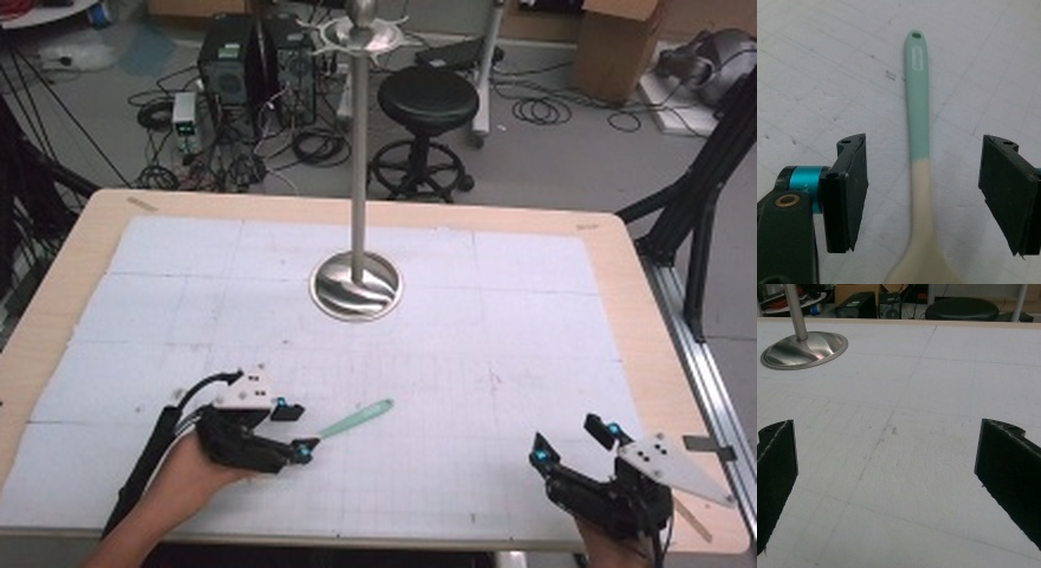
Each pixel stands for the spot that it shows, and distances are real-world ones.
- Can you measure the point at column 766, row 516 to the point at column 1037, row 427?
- 9.8 in.
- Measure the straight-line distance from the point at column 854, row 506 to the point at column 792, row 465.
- 4.3 in.
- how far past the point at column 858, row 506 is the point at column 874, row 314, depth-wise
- 68.7 in.
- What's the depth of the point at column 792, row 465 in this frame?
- 3.6 in.
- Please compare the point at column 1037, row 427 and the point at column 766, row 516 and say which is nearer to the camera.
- The point at column 766, row 516.
